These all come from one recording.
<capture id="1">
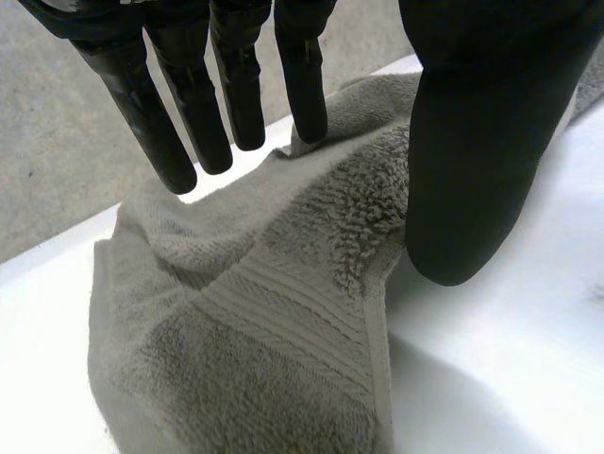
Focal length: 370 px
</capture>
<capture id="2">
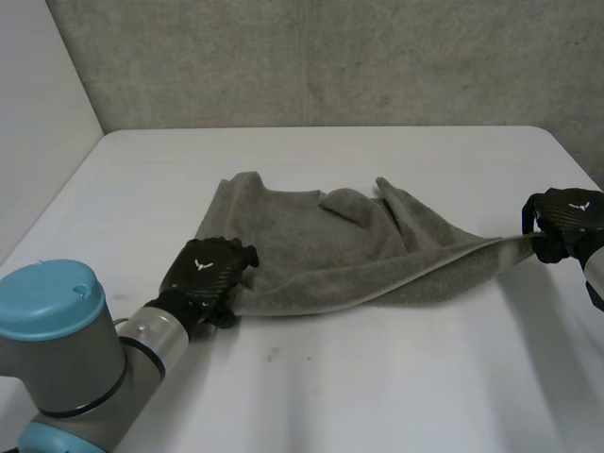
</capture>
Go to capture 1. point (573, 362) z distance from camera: 15.0 cm.
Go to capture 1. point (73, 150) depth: 59.5 cm.
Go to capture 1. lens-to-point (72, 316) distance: 29.2 cm.
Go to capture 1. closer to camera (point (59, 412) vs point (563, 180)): Point (59, 412).
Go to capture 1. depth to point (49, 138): 57.5 cm.
